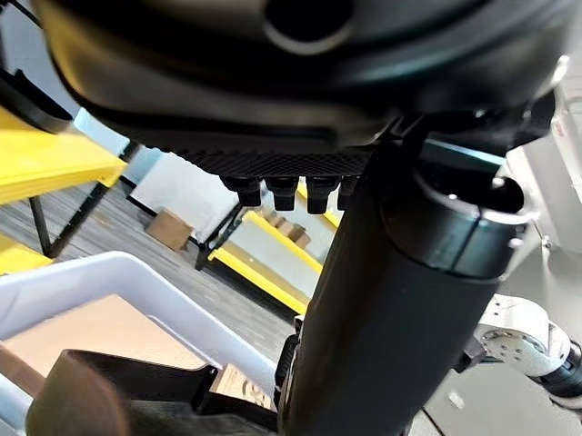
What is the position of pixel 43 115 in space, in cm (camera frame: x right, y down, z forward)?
(-54.5, -24.3, 57.3)

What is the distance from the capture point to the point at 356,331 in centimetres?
6.2

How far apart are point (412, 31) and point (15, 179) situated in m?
0.585

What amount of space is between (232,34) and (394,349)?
6.5cm

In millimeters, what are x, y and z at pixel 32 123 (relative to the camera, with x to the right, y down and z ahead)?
(-569, -228, 573)

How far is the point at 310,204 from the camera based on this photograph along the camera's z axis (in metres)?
0.167

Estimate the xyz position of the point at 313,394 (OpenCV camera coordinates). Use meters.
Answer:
(0.003, 0.045, 0.076)

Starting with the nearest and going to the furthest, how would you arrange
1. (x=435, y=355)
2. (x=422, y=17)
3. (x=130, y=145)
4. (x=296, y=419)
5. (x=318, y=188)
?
(x=422, y=17) < (x=435, y=355) < (x=296, y=419) < (x=318, y=188) < (x=130, y=145)

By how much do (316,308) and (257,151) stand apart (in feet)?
0.145

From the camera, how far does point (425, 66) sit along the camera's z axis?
0.132 feet

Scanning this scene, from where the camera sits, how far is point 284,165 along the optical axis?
0.280ft

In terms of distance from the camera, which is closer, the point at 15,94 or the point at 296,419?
the point at 296,419

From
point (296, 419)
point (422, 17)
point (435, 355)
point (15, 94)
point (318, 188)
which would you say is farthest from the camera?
point (15, 94)

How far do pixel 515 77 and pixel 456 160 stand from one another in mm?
15

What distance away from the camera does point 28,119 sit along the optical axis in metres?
0.567

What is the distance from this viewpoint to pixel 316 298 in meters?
0.079

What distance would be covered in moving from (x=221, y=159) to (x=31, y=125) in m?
0.766

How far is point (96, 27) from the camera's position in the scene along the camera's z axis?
38 millimetres

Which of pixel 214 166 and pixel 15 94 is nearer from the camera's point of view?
pixel 214 166

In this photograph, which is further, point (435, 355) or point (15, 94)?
point (15, 94)

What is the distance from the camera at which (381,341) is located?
0.061 m

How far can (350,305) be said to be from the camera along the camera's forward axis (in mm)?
62

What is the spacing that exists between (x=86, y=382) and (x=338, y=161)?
0.114m
